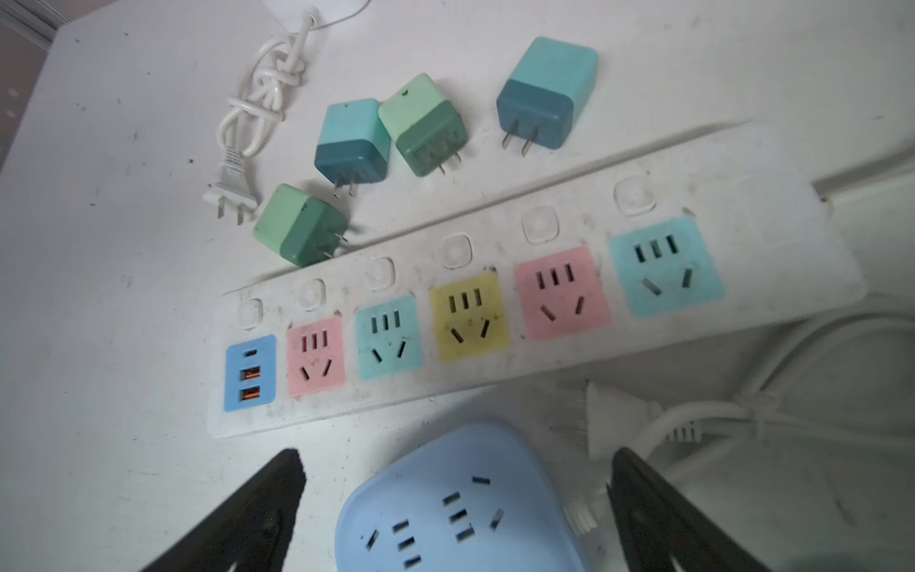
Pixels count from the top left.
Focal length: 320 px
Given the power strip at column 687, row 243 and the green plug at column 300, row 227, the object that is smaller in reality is the green plug.
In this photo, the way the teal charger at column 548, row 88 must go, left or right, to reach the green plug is left.
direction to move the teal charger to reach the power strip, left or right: right
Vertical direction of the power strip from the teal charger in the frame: down
